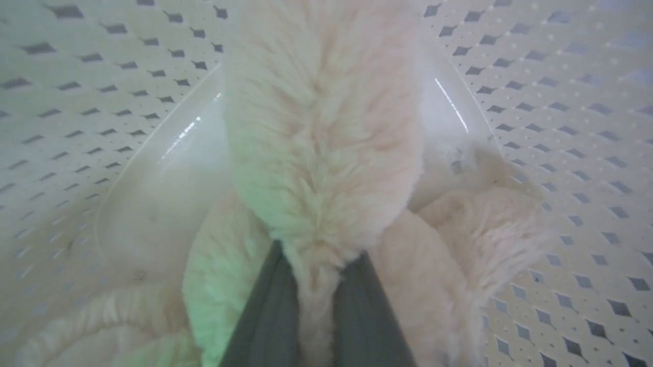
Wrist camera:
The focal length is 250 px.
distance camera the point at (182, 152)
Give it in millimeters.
160 mm
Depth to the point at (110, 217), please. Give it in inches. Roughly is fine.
6 in
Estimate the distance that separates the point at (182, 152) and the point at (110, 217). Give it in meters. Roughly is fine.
0.07 m
